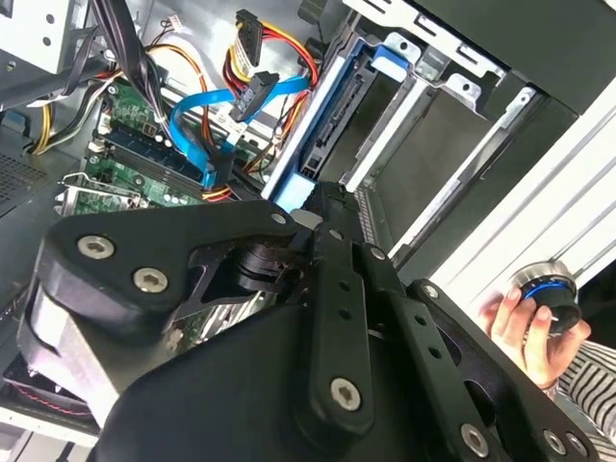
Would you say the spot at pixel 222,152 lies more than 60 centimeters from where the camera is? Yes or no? No
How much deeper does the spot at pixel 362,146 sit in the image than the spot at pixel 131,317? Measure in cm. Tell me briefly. The gap is 13.6 centimeters.
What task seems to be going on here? You seem to be working inside an opened desktop computer case.
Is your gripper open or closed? Your gripper looks closed, or nearly so, with its fingers together at the tips.
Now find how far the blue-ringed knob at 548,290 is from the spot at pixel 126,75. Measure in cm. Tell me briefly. Just about 43.7 centimeters.
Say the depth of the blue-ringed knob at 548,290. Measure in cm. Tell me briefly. That's 40.3 centimeters.
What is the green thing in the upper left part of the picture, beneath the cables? A computer circuit board
